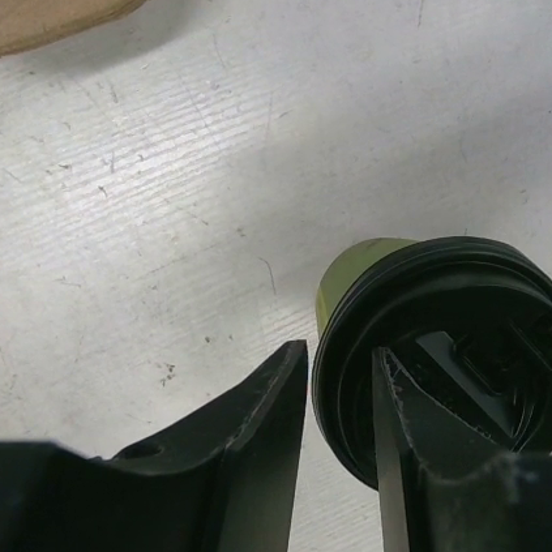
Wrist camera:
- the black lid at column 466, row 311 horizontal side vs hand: Right
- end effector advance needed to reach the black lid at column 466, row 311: 0.9 cm
